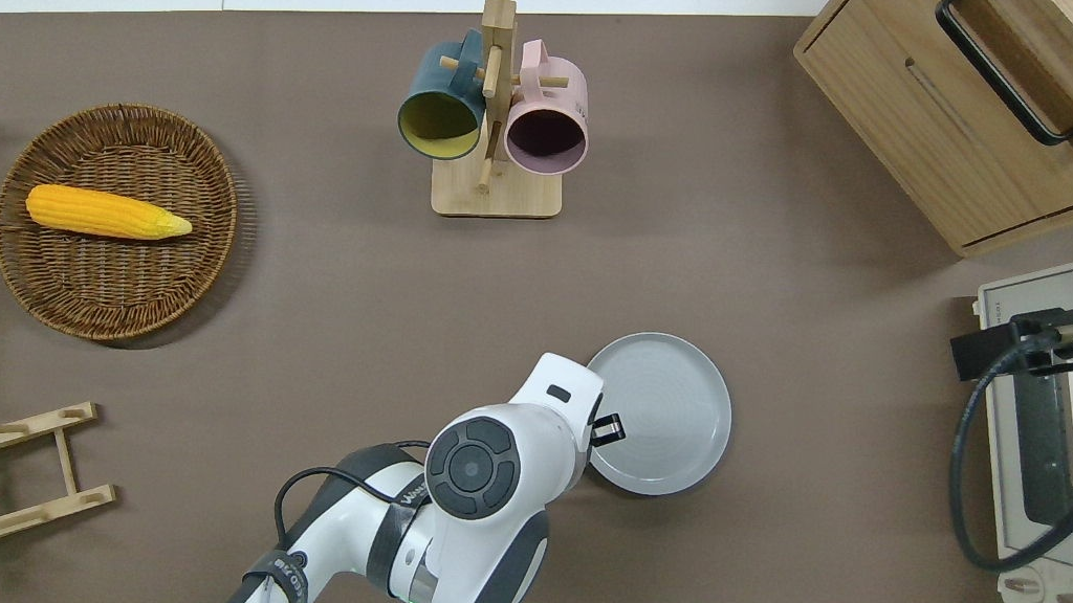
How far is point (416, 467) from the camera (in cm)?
59.5
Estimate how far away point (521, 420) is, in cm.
53.8
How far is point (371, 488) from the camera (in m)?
0.567
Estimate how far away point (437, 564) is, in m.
0.526
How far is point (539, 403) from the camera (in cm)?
63.9
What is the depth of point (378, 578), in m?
0.557
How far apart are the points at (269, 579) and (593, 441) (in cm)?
33.2
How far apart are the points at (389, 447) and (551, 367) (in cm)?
15.7
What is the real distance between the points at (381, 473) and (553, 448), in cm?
13.9
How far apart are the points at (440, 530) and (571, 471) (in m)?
0.140
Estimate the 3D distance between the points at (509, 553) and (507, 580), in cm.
2.0
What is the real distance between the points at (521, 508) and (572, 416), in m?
0.129
